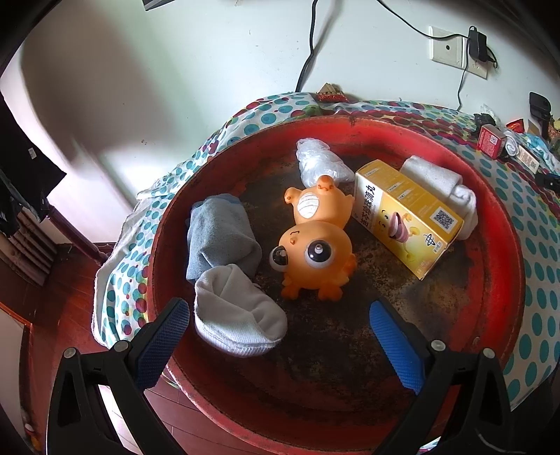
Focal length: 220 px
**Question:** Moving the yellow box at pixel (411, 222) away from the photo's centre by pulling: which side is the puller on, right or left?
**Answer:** right

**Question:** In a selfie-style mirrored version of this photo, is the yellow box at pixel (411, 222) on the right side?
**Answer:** no

